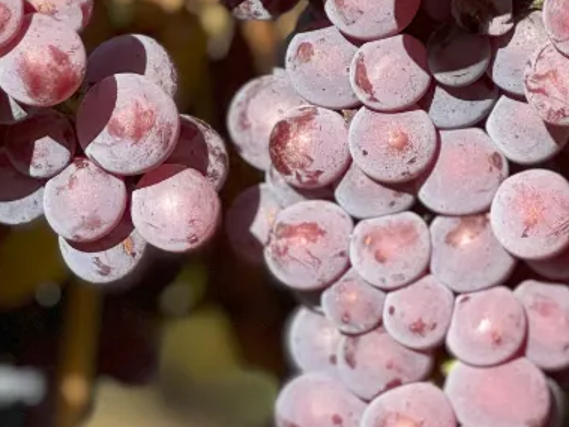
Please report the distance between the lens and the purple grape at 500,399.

0.360 m

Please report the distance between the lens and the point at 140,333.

0.449 m

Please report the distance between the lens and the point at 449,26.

0.333 m

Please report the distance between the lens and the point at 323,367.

0.380 m

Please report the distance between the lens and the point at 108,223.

0.326 m

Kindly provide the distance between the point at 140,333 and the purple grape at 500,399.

0.114 m

